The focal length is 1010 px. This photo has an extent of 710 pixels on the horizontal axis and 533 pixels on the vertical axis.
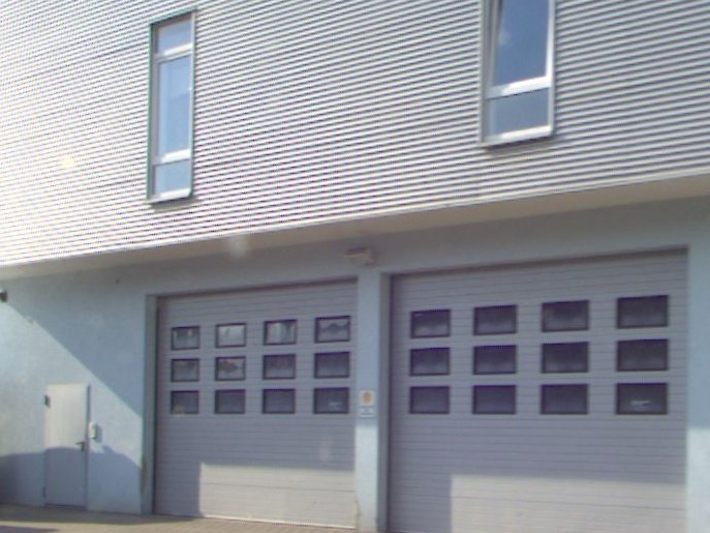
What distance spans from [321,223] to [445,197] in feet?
6.53

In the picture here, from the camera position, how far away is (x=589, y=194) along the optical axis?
38.2ft

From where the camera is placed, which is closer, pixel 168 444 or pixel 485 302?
pixel 485 302

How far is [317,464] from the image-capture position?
1487 cm

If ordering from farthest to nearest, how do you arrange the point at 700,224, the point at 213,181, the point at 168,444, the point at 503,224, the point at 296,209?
the point at 168,444 > the point at 213,181 > the point at 296,209 > the point at 503,224 > the point at 700,224

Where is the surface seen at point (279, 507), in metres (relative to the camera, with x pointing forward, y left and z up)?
(15.18, 1.12, -3.48)

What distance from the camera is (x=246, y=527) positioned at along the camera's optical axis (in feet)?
46.6

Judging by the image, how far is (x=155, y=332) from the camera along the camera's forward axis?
17.3m

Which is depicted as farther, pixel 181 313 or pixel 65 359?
pixel 65 359

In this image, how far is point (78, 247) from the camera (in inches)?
663

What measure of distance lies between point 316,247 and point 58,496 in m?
6.95

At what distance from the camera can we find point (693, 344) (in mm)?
11245

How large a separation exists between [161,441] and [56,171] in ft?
14.9

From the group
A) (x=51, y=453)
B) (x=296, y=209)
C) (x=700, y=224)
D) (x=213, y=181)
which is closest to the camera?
(x=700, y=224)

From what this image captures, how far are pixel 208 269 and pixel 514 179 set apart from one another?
6281 mm

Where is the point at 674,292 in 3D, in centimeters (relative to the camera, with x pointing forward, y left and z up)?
(1175, -378, -27)

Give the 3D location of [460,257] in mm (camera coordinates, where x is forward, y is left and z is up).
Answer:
(13417, -1403, 116)

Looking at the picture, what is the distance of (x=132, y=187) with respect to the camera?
635 inches

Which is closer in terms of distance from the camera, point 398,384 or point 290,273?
point 398,384

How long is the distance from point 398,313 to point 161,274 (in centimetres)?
471

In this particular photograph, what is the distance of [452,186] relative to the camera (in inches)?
488

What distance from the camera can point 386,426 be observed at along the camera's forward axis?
14028 mm

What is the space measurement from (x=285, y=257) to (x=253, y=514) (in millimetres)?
3810
